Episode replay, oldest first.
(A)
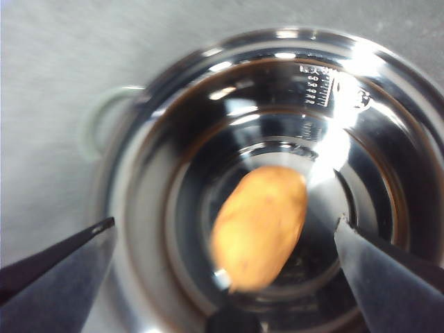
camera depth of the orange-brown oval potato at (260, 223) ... 20.7 centimetres.
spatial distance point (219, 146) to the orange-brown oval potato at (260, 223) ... 10.1 centimetres.
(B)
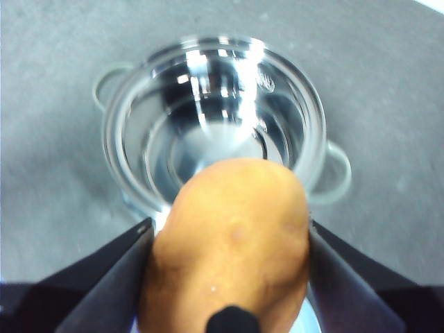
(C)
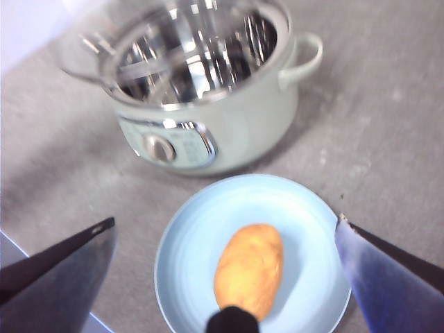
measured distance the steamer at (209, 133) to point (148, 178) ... 15.0 centimetres.
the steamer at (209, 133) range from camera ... 33.6 centimetres.
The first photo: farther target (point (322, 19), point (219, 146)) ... Point (322, 19).
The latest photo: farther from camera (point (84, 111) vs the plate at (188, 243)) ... Point (84, 111).
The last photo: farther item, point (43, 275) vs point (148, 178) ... Point (148, 178).
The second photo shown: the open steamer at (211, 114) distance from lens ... 43.9 centimetres.
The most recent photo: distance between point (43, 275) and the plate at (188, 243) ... 28.2 centimetres.
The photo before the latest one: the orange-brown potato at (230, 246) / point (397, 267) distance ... 39.2 centimetres.
